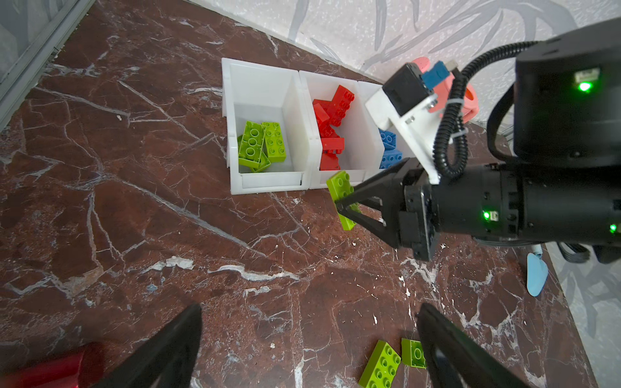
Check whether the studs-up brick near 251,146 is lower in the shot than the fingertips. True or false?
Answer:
false
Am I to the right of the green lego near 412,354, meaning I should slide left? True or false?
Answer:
false
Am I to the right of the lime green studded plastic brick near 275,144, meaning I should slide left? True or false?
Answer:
true
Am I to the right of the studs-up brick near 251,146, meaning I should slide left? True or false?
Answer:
true
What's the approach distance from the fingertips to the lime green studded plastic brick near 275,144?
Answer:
302 mm
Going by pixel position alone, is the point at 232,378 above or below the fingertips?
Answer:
below
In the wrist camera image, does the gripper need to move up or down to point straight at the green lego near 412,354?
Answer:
down
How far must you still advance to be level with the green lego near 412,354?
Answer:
128 mm
